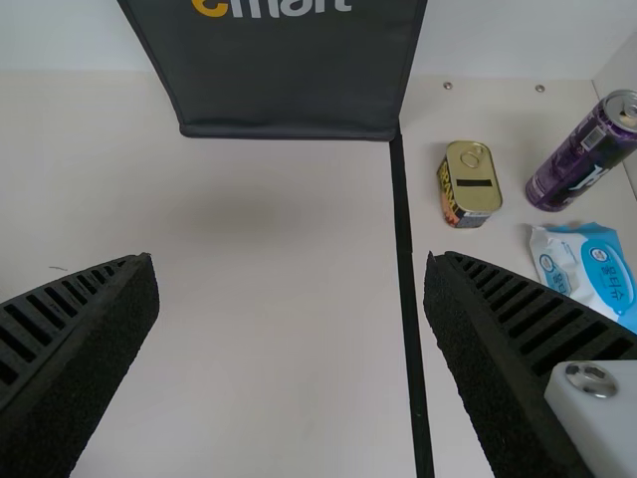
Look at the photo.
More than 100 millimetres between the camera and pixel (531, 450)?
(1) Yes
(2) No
2
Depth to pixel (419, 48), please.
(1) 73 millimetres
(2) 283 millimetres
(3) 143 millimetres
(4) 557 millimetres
4
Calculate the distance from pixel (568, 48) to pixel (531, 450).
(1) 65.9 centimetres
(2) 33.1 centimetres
1
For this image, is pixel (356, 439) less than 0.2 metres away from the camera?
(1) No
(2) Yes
1
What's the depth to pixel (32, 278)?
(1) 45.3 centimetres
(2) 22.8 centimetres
1
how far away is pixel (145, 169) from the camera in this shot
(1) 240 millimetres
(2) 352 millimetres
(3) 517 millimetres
3
